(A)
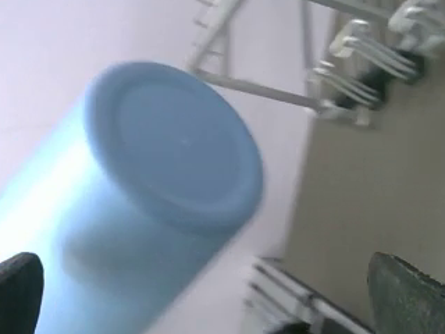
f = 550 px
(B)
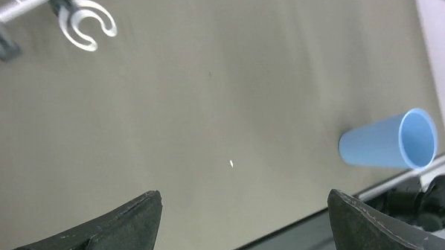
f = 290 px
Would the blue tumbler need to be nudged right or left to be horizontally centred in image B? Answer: Left
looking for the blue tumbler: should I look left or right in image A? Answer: Left
